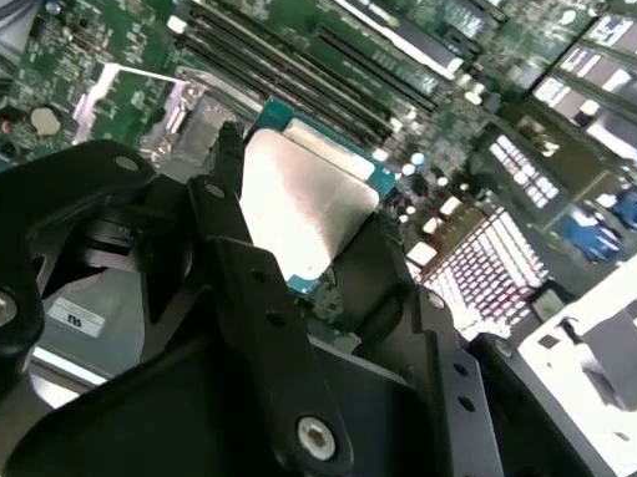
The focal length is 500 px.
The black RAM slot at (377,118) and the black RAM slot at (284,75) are 66 mm apart.
